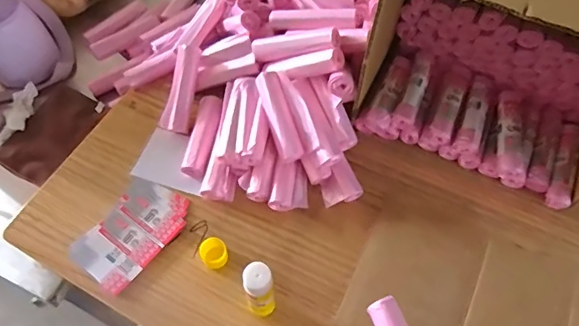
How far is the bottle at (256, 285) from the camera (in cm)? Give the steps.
Endpoints: (255, 261), (261, 316)
True size ~ 5.8 cm
Size in the image = sqrt((261 - 255)**2 + (316 - 261)**2) = 55 px
Focal length ~ 480 px
Distance from the camera = focal length * true size / size in the image = 480 * 5.8 / 55 = 50.6 cm
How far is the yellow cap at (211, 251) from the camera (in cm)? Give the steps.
Endpoints: (213, 236), (213, 269)
True size ~ 3.9 cm
Size in the image = 269 - 236 = 33 px
Distance from the camera = focal length * true size / size in the image = 480 * 3.9 / 33 = 56.7 cm
